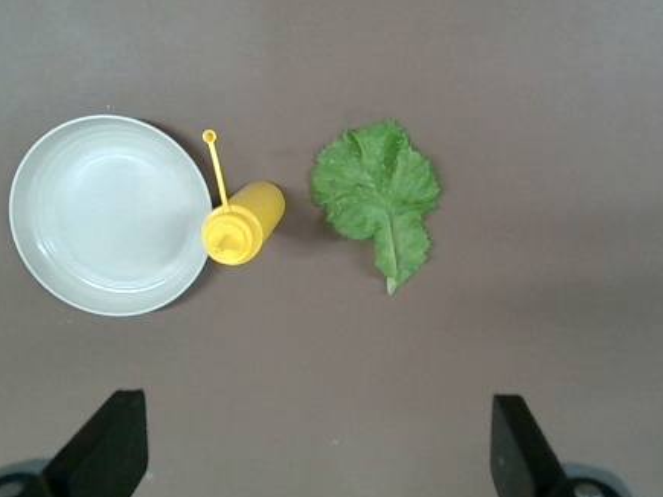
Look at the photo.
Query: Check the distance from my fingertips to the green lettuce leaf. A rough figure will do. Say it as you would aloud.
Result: Forty-one centimetres
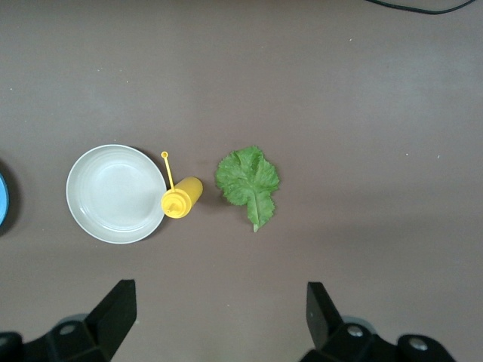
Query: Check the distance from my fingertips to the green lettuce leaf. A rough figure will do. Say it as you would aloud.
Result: Forty-one centimetres
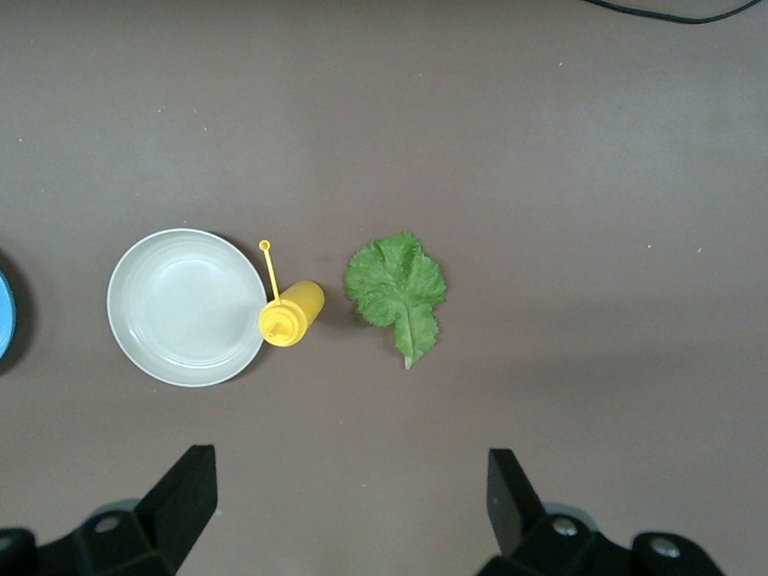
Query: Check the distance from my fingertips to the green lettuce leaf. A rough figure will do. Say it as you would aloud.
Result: Forty-one centimetres
